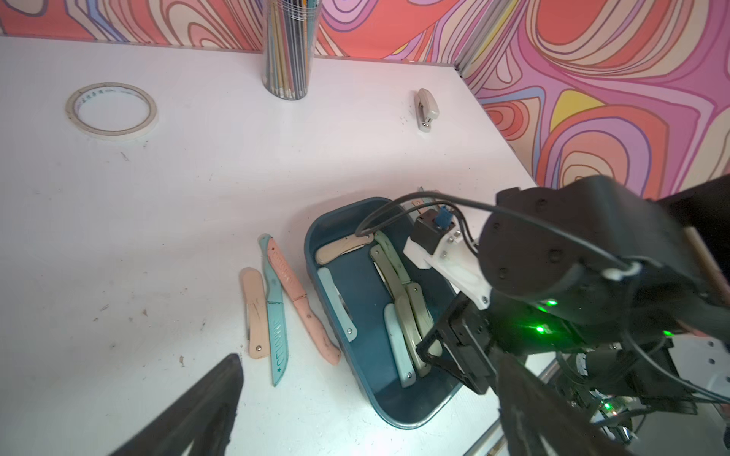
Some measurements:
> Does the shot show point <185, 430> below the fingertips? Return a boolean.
true
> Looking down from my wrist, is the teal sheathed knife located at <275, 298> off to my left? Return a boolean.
true
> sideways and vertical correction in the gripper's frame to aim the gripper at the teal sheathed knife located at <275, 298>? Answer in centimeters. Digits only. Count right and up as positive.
-10.9, -12.7
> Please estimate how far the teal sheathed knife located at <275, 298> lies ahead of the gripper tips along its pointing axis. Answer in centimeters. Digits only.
17.6
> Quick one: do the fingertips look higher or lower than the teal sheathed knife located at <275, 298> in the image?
lower
